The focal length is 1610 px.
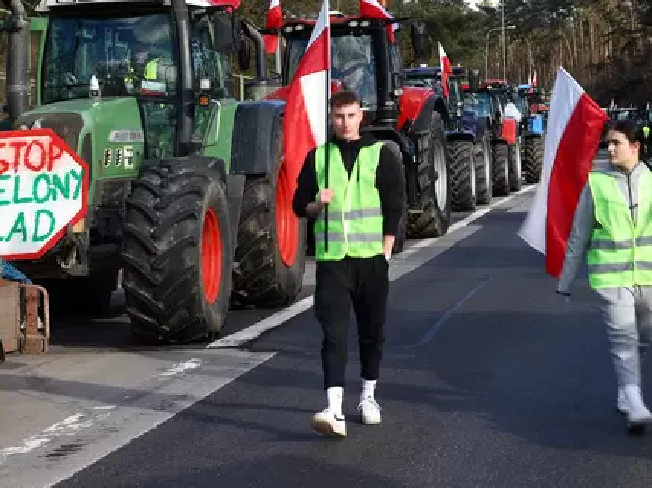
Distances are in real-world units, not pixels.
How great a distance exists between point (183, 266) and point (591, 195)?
3674 mm

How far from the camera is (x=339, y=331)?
8.41 metres

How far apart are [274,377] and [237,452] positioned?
7.55ft

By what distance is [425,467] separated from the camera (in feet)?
24.6

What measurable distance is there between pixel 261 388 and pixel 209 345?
197cm

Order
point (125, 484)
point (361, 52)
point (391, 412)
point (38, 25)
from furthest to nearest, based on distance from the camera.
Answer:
point (361, 52), point (38, 25), point (391, 412), point (125, 484)

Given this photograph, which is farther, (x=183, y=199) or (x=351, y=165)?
(x=183, y=199)

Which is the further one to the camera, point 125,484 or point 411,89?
point 411,89

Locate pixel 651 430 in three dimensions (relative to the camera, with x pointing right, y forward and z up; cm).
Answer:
(166, 821, -96)

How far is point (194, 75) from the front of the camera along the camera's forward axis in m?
12.9

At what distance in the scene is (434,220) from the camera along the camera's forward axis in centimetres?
2161

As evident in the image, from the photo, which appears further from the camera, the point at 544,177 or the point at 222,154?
the point at 222,154

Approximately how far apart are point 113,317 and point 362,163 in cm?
607

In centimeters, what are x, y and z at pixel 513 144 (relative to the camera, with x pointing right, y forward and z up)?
(402, 3444, 214)

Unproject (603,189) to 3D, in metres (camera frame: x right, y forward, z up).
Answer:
(1.47, 8.50, 0.29)

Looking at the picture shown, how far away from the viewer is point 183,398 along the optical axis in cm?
959

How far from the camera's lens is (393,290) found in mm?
15372

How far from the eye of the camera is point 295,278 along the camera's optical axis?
14.2 meters

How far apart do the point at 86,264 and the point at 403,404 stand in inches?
132

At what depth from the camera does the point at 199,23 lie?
43.3 feet

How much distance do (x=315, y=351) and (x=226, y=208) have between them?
5.02 ft

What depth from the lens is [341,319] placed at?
8.43 m

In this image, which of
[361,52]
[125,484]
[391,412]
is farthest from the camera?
[361,52]
